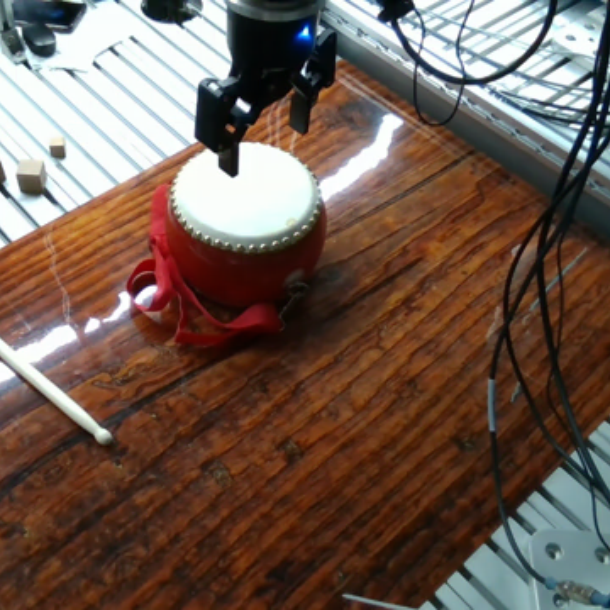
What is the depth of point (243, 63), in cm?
63.6
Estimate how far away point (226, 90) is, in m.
0.63
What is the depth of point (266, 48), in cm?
61.6
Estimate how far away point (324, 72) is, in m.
0.71
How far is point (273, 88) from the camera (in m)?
0.66
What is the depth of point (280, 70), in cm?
66.7
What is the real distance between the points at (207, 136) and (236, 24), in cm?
9.7
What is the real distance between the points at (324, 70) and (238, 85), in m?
0.11
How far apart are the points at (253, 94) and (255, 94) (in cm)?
0.2
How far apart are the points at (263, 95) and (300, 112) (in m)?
0.09
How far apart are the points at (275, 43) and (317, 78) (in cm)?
12.1
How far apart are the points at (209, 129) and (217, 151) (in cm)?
3.3
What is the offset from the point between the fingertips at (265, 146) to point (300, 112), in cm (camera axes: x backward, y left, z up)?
0.0, -3.4, 3.2
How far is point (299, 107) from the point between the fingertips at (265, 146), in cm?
4.9
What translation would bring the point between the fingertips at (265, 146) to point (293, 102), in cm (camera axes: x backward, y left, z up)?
0.0, -2.7, 4.2
